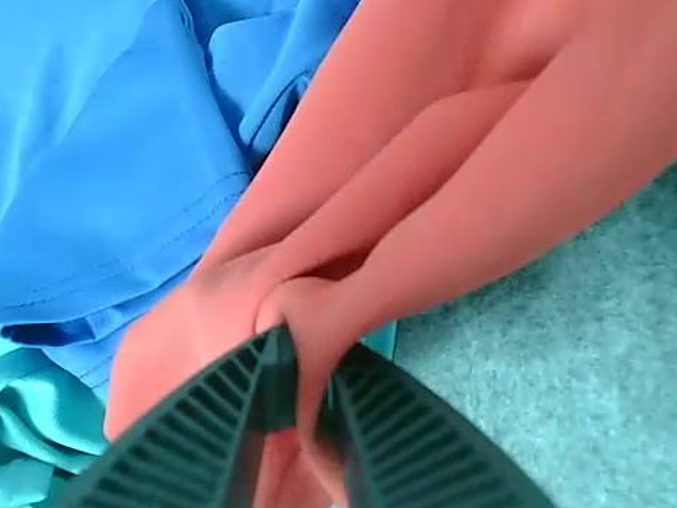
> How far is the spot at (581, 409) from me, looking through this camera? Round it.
~0.20 m
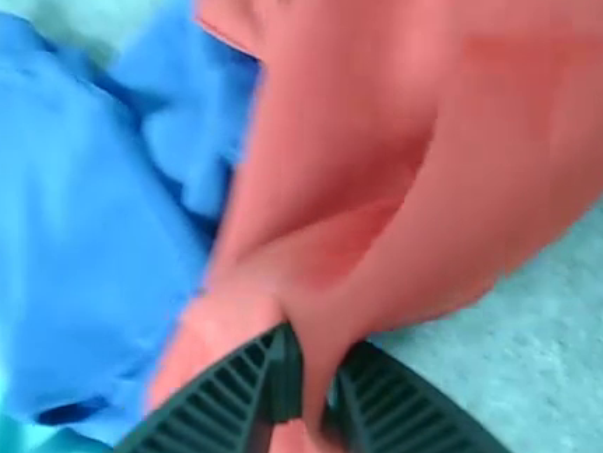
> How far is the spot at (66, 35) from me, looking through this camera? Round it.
~0.27 m
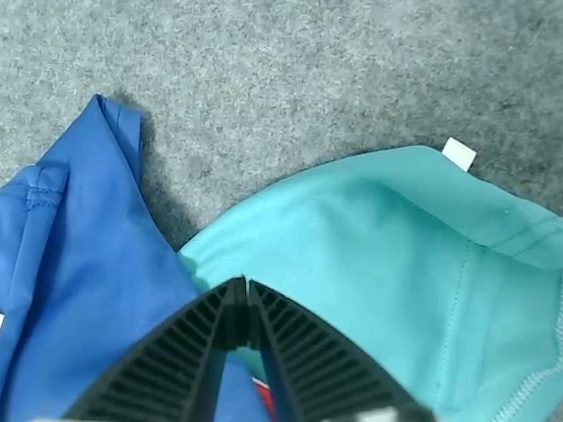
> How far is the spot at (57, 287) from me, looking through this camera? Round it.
~0.20 m
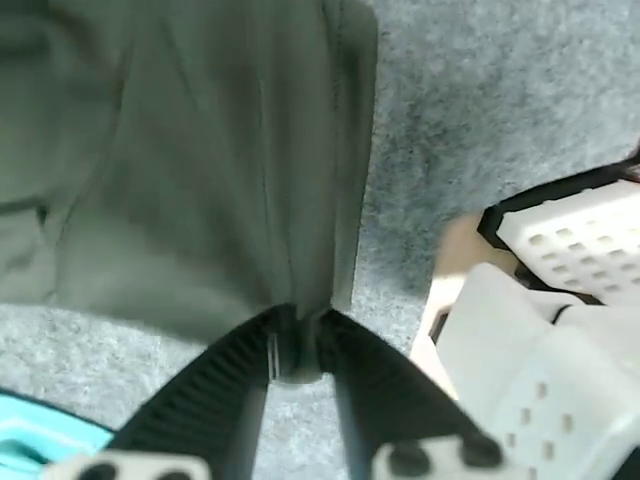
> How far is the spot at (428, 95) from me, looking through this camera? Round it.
~0.16 m
